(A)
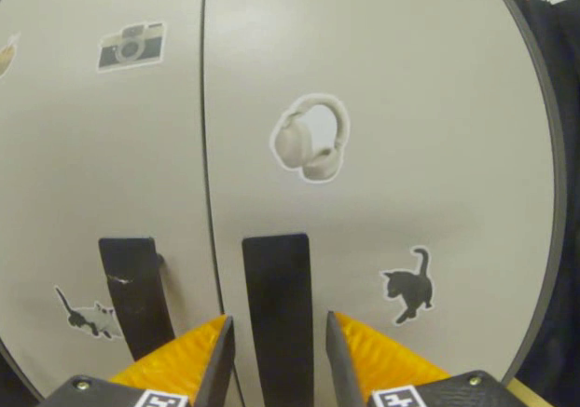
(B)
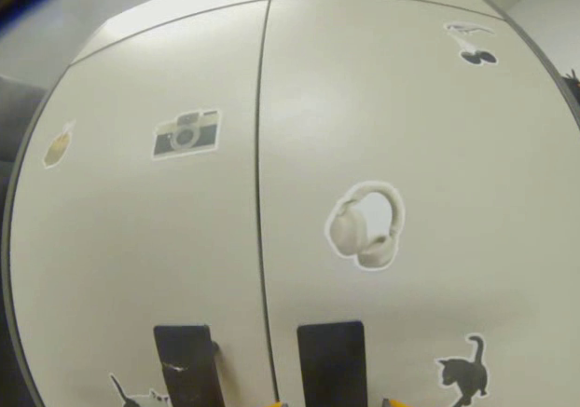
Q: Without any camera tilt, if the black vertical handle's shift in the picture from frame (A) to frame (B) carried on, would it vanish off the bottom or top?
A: bottom
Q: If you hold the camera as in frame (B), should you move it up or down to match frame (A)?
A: down
